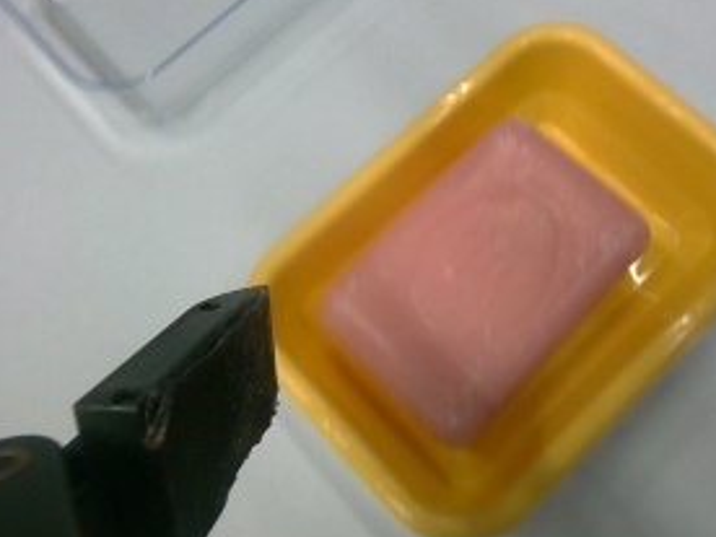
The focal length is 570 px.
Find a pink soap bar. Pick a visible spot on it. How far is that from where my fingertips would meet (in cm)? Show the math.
Where the fingertips would meet: at (489, 325), depth ≈ 11.2 cm
Pink soap bar: at (481, 273), depth ≈ 13.8 cm
Forward = object depth − fingertip depth = 13.8 − 11.2 = 2.6 cm
Right of the fingertips ≈ 0.0 cm
Down from the fingertips ≈ -1.1 cm
Distance = √(forward² + right² + down²) = √(2.6² + 0.0² + (-1.1)²) = 2.8 cm
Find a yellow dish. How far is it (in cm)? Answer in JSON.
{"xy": [553, 79], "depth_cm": 16.8}
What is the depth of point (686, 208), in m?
0.17
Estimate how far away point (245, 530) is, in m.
0.17
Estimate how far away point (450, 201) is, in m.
0.14
